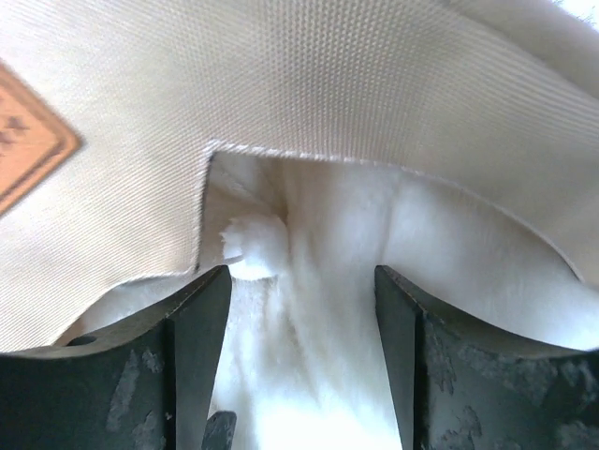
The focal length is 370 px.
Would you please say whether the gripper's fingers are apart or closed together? The gripper's fingers are apart, with a gap between them.
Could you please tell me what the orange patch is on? The orange patch is on the beige fabric.
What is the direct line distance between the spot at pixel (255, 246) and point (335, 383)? About 0.066 m
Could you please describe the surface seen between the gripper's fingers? It is a soft-looking, whitish surface with creases in it.
